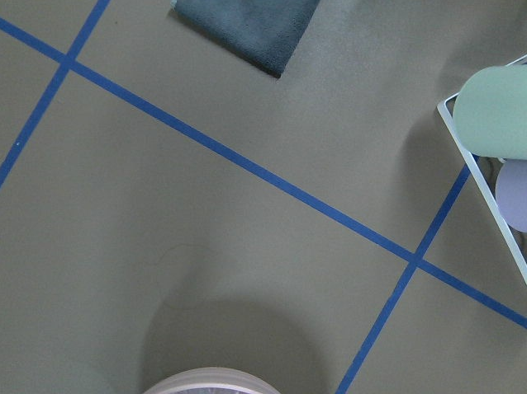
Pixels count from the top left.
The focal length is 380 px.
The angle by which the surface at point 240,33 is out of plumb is 86 degrees.
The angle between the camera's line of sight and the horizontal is 86 degrees.
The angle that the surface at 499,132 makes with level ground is 75 degrees.
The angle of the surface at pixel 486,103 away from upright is 24 degrees.
